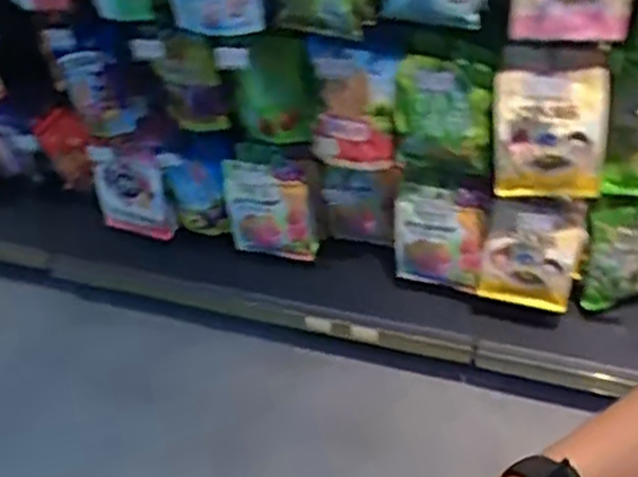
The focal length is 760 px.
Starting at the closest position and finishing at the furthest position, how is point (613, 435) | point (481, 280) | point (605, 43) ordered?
point (613, 435), point (605, 43), point (481, 280)

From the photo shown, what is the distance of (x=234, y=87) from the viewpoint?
156.1 cm

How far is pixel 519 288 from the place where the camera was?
63.69 inches

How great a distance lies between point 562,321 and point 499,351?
15.9 cm

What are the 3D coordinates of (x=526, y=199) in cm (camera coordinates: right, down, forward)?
(41.4, -7.9, 151.0)

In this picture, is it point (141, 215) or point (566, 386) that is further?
point (141, 215)

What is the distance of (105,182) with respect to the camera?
1.894 metres

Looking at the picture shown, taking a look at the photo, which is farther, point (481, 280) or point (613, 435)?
point (481, 280)

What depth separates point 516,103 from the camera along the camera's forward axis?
1.325 m

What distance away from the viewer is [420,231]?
5.449 ft

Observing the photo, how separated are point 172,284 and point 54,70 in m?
0.603

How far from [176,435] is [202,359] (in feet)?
0.676

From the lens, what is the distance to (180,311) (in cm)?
201.8

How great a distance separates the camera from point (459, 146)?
1421 millimetres

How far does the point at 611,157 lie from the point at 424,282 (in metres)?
0.553

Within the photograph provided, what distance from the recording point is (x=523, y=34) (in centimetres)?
126.7

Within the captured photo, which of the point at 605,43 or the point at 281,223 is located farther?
the point at 281,223

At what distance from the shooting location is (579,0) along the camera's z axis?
117.8 cm

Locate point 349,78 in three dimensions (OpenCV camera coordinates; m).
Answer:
(0.059, -0.307, 1.465)

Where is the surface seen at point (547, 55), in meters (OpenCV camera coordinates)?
(0.396, -0.317, 1.319)

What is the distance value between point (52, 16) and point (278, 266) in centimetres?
76.7

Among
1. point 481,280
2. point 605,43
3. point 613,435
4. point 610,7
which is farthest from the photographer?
point 481,280

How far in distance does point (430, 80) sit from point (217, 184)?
663 mm
